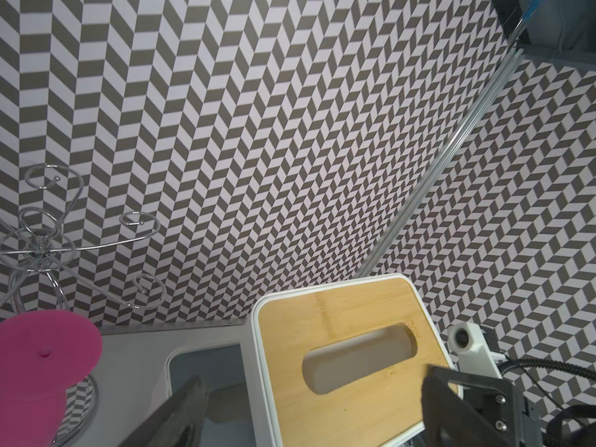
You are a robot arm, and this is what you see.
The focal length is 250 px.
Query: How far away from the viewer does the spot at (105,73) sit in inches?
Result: 14.1 in
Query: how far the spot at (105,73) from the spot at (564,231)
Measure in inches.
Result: 36.8 in
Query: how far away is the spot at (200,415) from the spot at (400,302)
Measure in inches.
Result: 8.9 in
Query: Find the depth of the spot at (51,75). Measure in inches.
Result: 13.2 in
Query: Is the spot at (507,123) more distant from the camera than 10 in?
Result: yes
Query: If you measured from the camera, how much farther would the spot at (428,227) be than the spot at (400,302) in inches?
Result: 21.8 in
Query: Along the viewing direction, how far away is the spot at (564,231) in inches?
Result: 22.7 in
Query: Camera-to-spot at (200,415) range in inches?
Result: 3.4 in
